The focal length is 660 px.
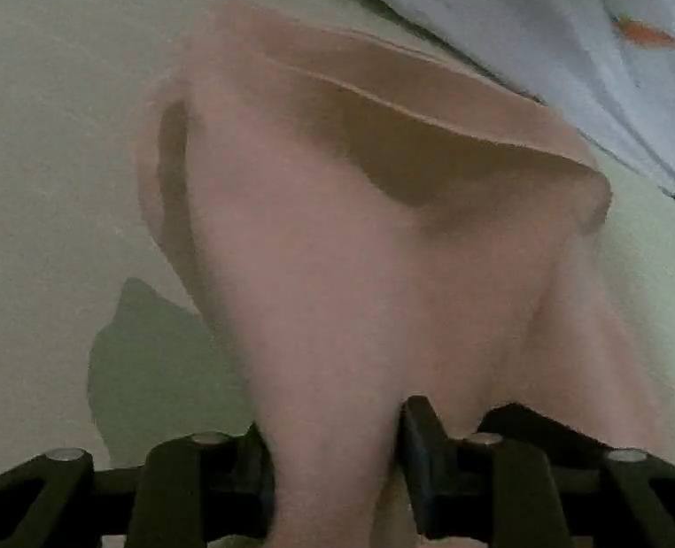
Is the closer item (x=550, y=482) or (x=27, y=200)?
(x=550, y=482)

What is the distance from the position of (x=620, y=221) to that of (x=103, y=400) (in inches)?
17.08

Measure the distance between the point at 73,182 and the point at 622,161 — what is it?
1.623 ft

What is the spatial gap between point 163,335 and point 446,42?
0.36 metres

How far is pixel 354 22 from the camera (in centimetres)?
47.2

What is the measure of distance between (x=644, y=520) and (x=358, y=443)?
0.215ft

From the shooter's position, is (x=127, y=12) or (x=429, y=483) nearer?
(x=429, y=483)

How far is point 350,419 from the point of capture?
0.424 feet

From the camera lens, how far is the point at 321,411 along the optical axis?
0.13m

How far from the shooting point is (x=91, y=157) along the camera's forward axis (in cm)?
29.8

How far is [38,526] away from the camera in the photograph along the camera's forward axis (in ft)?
0.24

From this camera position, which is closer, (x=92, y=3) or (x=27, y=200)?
(x=27, y=200)

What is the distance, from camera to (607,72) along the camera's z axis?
0.54 m

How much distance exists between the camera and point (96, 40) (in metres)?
0.34

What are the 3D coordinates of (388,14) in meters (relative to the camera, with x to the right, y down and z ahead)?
(0.040, -0.207, 0.499)

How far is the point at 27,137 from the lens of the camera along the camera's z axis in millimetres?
285

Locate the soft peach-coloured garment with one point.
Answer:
(351, 250)

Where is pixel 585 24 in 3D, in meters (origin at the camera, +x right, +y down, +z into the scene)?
(0.209, -0.209, 0.501)
